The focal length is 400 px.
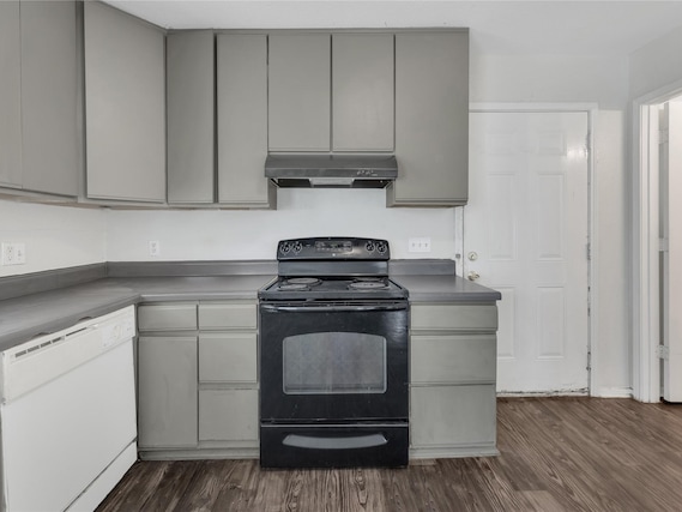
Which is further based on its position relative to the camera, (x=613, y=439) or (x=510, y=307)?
(x=510, y=307)

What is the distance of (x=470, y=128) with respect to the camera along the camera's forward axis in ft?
9.26

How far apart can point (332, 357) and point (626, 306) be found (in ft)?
7.46

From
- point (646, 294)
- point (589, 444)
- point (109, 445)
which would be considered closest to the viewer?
point (109, 445)

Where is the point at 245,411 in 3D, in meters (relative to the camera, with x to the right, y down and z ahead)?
(-0.50, 0.81, 2.07)

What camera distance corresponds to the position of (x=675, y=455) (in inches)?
83.8

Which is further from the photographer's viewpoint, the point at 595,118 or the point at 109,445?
the point at 595,118

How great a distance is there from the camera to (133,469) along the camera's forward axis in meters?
2.00

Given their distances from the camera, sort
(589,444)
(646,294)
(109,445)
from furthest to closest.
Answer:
(646,294), (589,444), (109,445)

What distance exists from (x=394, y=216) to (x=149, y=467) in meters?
2.05

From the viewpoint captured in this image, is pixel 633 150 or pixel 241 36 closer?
pixel 241 36

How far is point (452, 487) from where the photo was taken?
1.88m

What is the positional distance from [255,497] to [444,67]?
2.51 meters

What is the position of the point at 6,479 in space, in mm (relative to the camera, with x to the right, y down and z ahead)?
(-1036, 690, 1219)

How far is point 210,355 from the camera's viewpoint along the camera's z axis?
2.05 metres

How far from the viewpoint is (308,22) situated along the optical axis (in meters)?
2.31

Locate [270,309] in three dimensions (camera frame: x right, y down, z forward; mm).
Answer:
(-363, 276, 2027)

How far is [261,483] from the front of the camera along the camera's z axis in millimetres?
1911

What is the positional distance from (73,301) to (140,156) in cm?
88

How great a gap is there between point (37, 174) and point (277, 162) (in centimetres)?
113

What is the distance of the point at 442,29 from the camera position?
2.38 metres

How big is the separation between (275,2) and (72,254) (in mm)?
1854

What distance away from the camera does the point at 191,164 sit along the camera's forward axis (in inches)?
92.8
